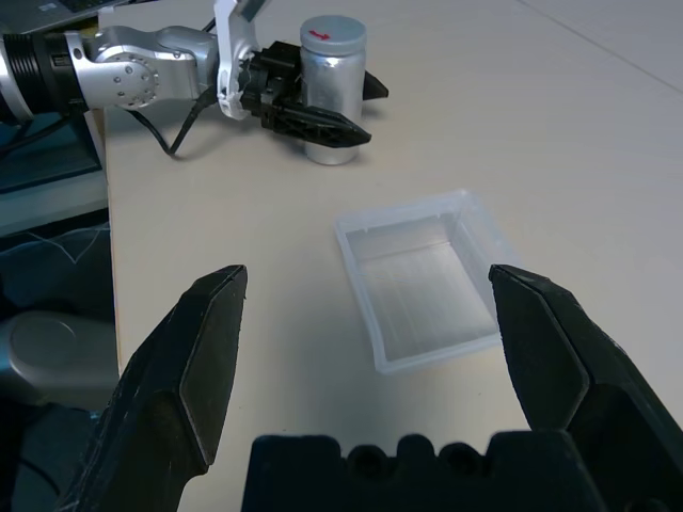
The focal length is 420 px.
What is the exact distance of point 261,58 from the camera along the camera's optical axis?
0.356m

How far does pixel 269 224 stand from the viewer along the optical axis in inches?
14.46

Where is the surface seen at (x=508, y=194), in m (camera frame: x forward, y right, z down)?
(0.384, 0.161, -0.055)

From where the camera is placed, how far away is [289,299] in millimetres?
319

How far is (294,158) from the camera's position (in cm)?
42.4

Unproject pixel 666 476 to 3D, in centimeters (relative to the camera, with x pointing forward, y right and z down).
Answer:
(6.5, 5.2, 3.5)

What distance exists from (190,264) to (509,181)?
0.297 m

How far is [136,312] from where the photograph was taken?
0.310 meters

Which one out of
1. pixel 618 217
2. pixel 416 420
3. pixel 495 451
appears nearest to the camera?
pixel 495 451

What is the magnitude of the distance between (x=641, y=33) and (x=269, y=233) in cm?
60.9

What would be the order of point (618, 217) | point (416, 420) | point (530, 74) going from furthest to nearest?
point (530, 74), point (618, 217), point (416, 420)

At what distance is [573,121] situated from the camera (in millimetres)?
454

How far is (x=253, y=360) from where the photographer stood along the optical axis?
289 millimetres

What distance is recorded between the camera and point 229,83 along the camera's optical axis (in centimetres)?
35.7

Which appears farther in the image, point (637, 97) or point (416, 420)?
point (637, 97)

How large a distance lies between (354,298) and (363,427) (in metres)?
0.095

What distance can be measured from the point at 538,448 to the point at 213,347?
6.7 cm

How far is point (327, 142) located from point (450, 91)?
21.2cm

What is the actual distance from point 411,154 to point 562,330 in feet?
1.159

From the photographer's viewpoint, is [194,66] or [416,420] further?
[194,66]

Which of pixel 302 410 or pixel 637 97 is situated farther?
pixel 637 97

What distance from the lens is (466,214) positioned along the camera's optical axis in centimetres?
34.2

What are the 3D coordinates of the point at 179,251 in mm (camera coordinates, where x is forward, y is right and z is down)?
(349, -128, -2)
